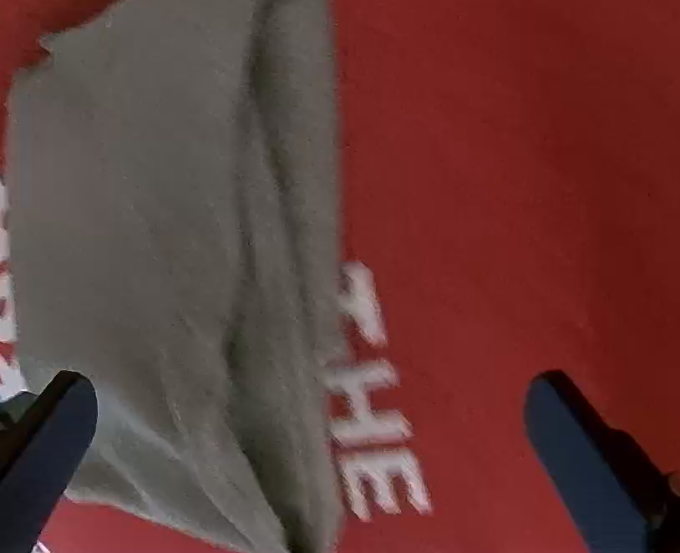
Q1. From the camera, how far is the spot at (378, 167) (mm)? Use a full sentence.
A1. From the lens, the spot at (378, 167) is about 182 mm away.

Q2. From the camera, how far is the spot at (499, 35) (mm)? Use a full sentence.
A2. From the lens, the spot at (499, 35) is about 156 mm away.

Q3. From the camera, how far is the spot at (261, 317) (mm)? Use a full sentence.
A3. From the lens, the spot at (261, 317) is about 181 mm away.

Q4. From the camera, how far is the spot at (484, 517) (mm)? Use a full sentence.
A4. From the lens, the spot at (484, 517) is about 168 mm away.

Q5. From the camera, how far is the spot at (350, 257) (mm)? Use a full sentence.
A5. From the lens, the spot at (350, 257) is about 188 mm away.

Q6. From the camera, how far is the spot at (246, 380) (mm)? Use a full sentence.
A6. From the lens, the spot at (246, 380) is about 182 mm away.

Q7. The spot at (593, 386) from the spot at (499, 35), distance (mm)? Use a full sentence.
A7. In the real scene, the spot at (593, 386) and the spot at (499, 35) are separated by 122 mm, point to point.

